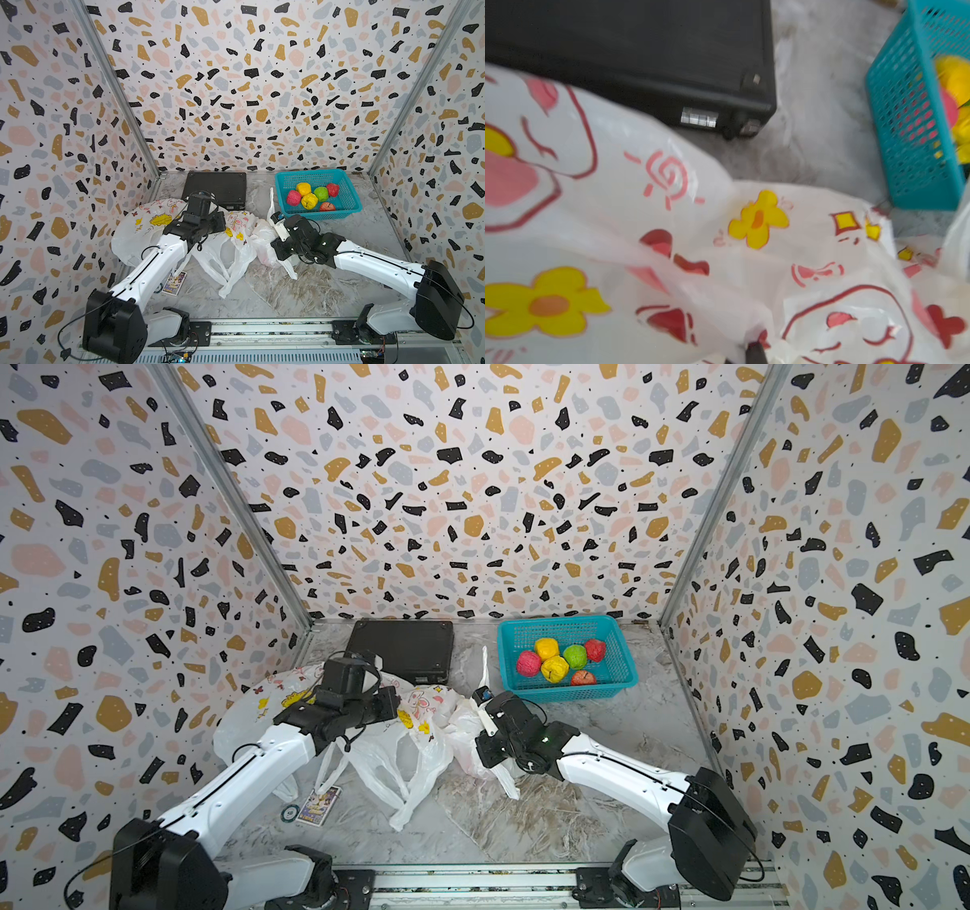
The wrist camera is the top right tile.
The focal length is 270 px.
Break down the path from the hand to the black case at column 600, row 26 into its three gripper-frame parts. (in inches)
left: 4.4, up: 4.2 and forward: 6.8

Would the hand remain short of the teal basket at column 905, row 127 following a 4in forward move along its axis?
yep

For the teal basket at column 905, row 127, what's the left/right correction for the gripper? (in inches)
right: 7.1

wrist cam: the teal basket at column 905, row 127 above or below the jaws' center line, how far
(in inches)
up: 0.7

